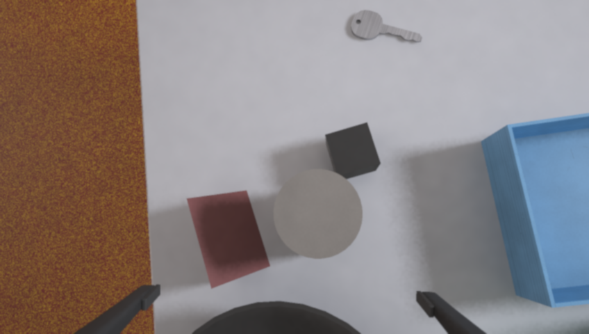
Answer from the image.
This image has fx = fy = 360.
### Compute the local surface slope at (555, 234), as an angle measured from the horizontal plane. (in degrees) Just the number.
0

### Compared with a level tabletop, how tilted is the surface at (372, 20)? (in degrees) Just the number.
0

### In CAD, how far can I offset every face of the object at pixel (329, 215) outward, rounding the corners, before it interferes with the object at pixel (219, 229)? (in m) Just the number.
0.02

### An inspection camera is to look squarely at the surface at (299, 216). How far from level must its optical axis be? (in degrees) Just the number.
90

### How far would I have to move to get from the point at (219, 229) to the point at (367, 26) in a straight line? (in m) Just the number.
0.19

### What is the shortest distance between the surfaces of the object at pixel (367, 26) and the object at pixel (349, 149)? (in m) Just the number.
0.07

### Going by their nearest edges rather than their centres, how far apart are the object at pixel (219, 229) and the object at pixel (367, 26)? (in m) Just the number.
0.15

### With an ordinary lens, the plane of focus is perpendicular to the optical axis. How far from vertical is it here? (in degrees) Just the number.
78

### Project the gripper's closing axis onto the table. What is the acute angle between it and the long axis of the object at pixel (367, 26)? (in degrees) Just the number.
19

